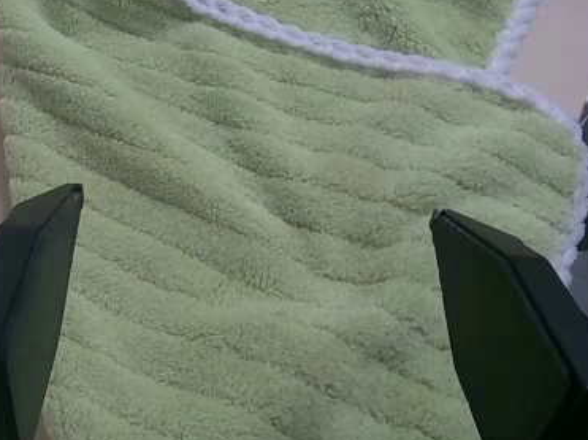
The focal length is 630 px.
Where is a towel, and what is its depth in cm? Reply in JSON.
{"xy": [260, 10], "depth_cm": 25.3}
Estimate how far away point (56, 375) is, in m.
0.17
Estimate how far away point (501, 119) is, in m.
0.22
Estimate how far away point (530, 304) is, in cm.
9.1
